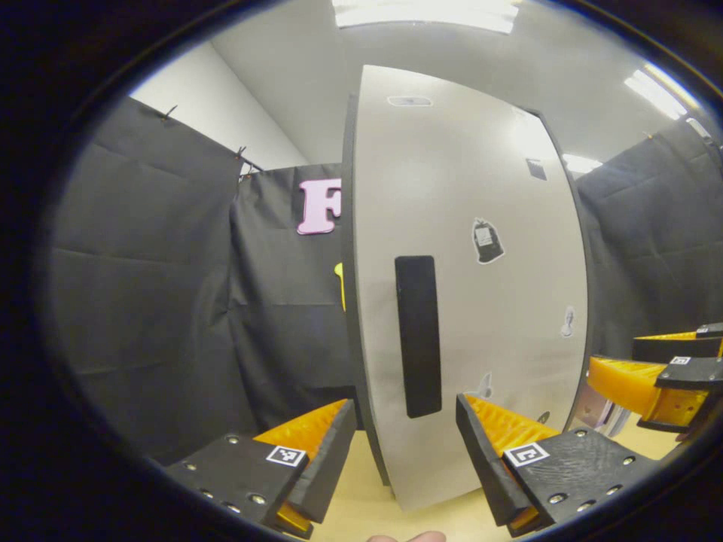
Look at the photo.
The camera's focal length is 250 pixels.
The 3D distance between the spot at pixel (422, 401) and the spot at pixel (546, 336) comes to 5 inches.
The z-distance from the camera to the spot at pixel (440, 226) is 6 inches.
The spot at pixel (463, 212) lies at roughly 6 inches from the camera.
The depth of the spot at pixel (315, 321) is 22 inches.
